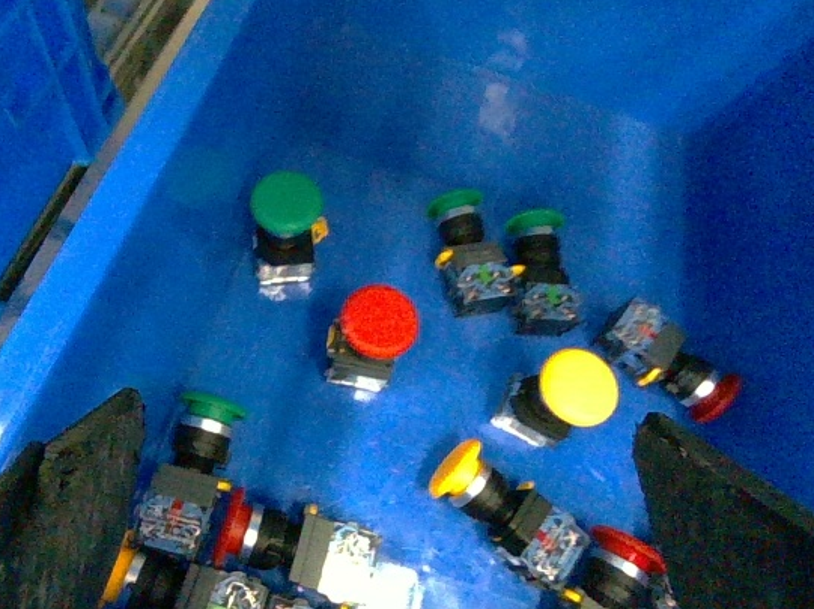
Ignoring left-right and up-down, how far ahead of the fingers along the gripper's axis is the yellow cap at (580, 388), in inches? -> Approx. 5.8 inches.
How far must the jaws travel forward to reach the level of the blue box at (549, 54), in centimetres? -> Around 39.9 centimetres to go.
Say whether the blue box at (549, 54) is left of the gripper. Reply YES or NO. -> NO
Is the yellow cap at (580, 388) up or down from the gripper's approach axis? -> Go down.
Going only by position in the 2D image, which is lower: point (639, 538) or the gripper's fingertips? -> Point (639, 538) is lower in the 2D image.
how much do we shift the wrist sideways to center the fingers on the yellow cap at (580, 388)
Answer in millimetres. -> Just about 111 millimetres to the right.
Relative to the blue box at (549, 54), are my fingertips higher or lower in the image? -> In the image, the fingertips appear lower than the blue box at (549, 54).
